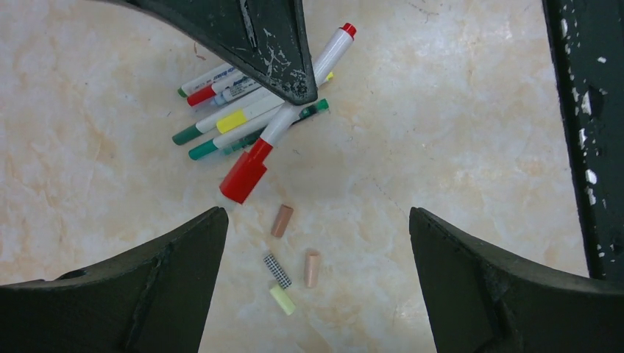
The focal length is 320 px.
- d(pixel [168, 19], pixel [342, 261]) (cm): 24.1
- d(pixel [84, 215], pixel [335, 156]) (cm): 29.1
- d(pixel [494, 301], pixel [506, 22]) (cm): 27.7
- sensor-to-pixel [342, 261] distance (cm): 29.9
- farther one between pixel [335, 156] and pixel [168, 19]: pixel [335, 156]
